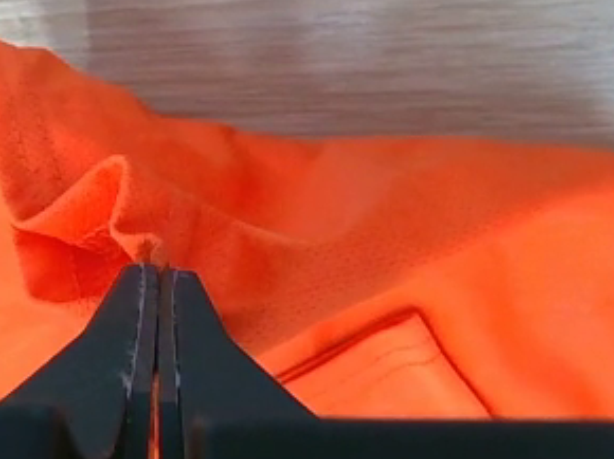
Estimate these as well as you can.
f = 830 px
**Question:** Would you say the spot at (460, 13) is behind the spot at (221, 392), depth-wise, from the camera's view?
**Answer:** Yes

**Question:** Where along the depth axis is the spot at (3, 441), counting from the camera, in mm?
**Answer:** 34

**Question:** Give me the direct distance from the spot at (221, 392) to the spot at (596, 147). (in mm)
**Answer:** 175

